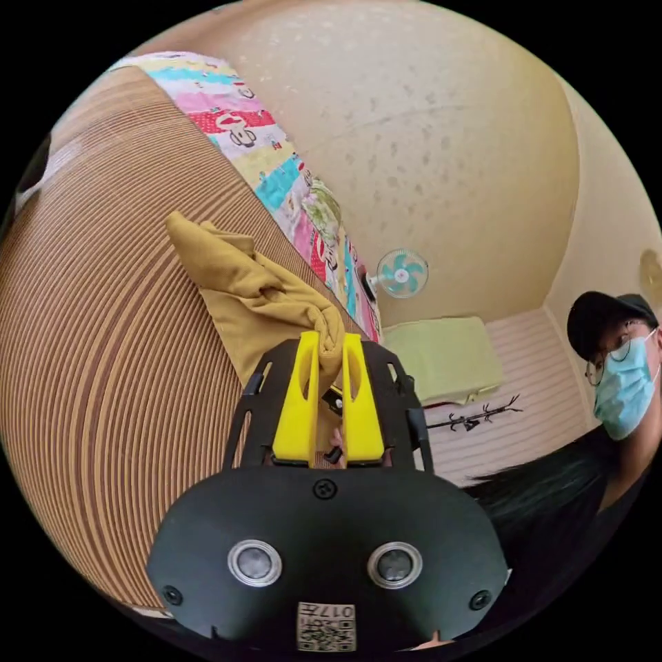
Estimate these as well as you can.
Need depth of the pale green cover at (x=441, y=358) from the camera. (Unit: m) roughly 2.24 meters
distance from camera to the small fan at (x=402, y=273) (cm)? roughly 154 centimeters
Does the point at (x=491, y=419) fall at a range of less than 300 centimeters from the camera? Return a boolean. true
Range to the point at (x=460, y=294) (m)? roughly 2.10 meters
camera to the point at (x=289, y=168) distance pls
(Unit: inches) roughly 31 inches
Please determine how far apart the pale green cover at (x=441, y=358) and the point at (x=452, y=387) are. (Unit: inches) roughly 15 inches
